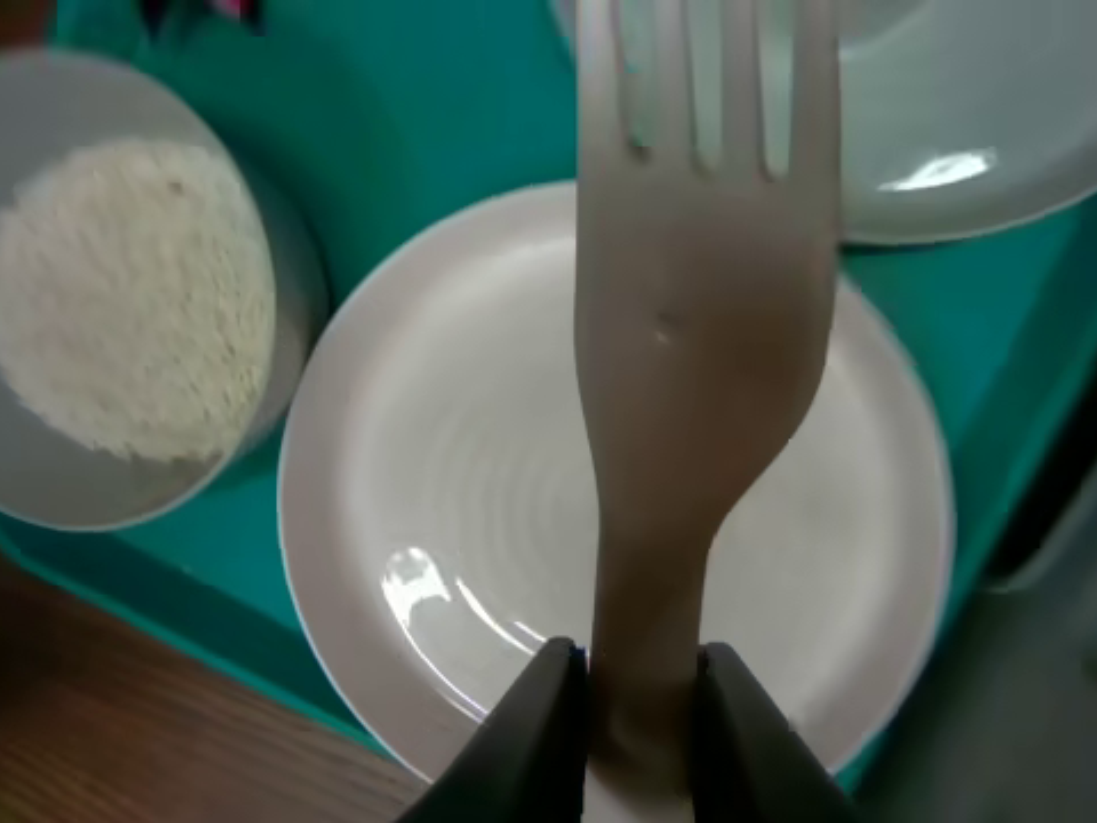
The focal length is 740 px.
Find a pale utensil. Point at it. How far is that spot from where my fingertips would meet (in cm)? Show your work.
Where the fingertips would meet: pixel (633, 680), depth: about 9.5 cm
Pale utensil: pixel (705, 241), depth: about 9.1 cm
Forward = object depth - fingertip depth = 9.1 - 9.5 = -0.4 cm
Right of the fingertips: about 0.9 cm
Down from the fingertips: about -5.5 cm
Total distance = sqrt(forward^2 + right^2 + down^2) = sqrt((-0.4)^2 + 0.9^2 + (-5.5)^2) = 5.6 cm
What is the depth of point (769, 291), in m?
0.091
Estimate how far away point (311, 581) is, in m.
0.217
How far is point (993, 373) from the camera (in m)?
0.206
